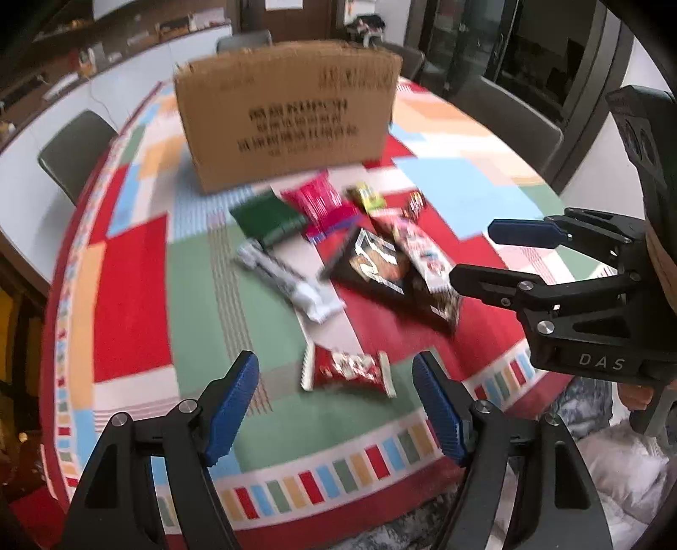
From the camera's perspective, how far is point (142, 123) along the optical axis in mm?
410

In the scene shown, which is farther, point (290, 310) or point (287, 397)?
point (290, 310)

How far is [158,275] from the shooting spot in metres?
0.214

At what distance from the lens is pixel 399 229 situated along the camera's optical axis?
0.227m

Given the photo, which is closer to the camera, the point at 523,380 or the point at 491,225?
the point at 491,225

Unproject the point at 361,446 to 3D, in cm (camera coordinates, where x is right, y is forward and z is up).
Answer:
(1.8, 15.7, -11.0)

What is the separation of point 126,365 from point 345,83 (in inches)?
13.34

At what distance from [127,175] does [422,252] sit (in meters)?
0.459

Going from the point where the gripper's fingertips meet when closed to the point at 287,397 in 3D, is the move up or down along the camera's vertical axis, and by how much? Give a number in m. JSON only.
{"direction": "down", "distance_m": 0.043}

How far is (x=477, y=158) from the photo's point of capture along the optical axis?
37.1 cm

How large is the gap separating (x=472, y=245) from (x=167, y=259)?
0.326 metres

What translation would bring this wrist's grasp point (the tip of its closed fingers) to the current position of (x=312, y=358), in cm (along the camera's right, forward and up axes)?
(-1.6, 4.5, -1.4)

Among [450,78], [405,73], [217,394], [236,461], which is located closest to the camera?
[217,394]

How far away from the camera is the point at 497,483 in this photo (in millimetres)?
42

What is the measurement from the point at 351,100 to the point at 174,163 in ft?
0.916

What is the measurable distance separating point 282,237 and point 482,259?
0.683ft

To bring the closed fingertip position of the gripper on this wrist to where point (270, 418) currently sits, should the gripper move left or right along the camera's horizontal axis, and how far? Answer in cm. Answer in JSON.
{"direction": "left", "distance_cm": 4.6}

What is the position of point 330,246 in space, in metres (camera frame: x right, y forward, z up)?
(-0.005, 0.242, 0.039)

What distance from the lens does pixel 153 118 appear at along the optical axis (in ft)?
1.398

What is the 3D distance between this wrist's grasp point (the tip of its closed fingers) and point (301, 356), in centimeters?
6.6

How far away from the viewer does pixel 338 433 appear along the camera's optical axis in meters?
0.161

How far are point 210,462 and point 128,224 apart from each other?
0.322m

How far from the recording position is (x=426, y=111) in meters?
0.467

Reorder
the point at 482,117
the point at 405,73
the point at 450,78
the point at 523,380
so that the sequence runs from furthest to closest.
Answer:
the point at 450,78 → the point at 405,73 → the point at 482,117 → the point at 523,380

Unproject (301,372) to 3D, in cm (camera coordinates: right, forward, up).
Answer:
(-2.5, 18.2, -6.1)

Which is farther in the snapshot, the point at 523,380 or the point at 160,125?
the point at 160,125

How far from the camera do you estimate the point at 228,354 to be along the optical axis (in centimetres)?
18.4
